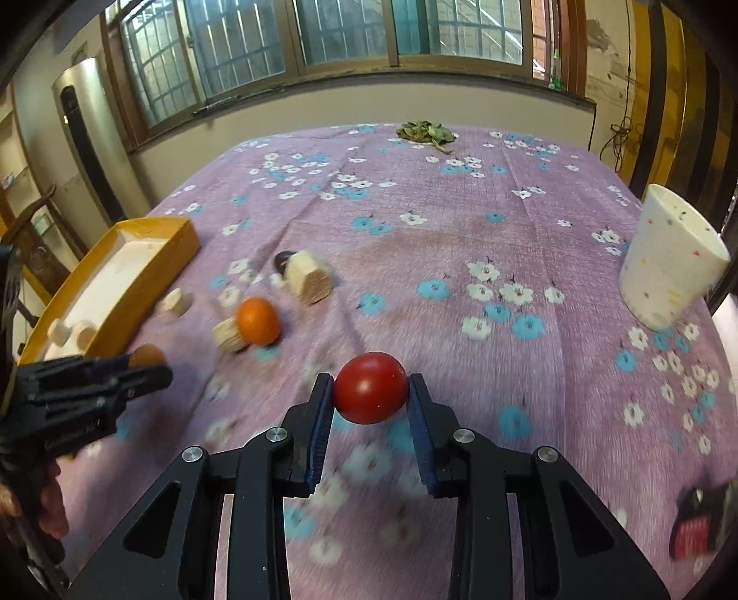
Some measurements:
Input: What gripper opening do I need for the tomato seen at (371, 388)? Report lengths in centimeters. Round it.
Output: ~3cm
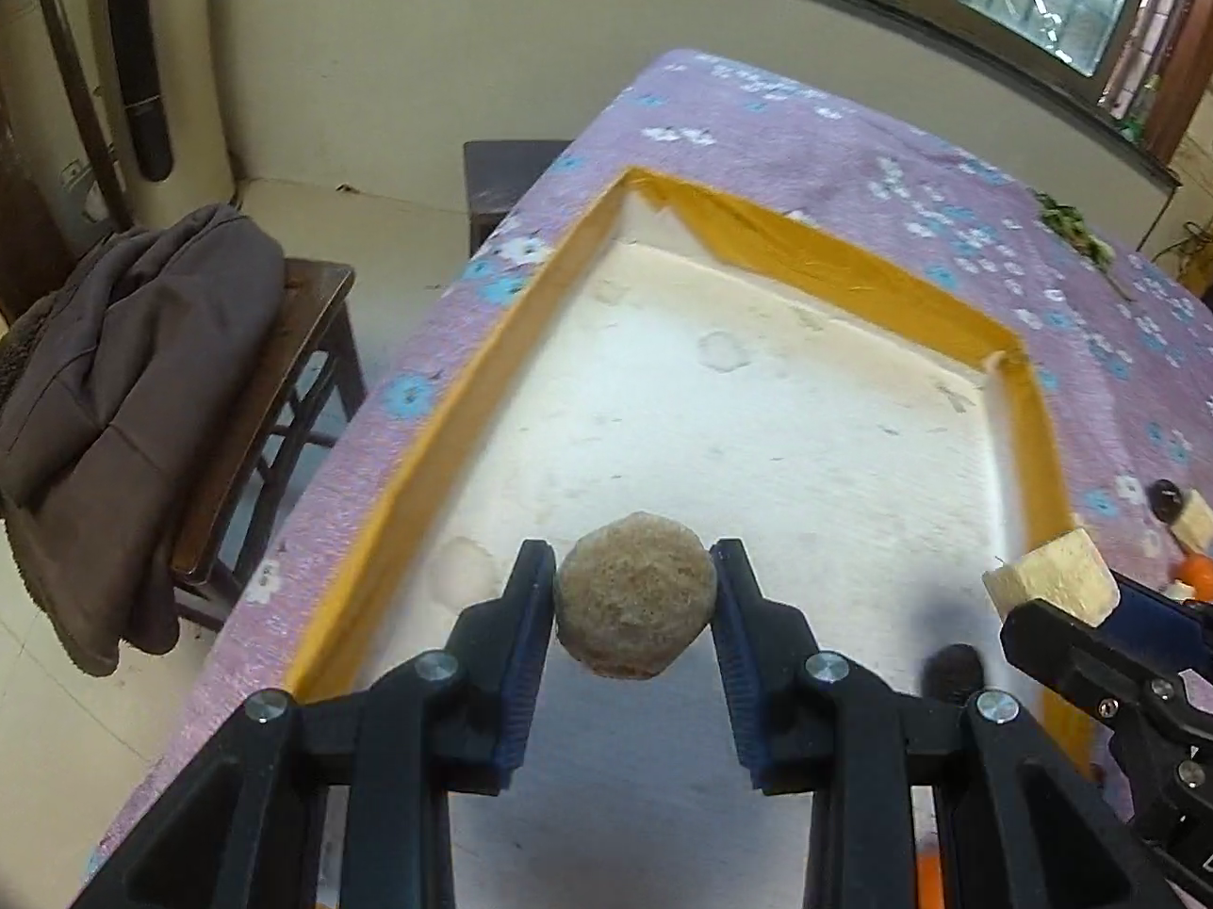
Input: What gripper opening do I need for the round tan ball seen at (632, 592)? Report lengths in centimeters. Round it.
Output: ~3cm
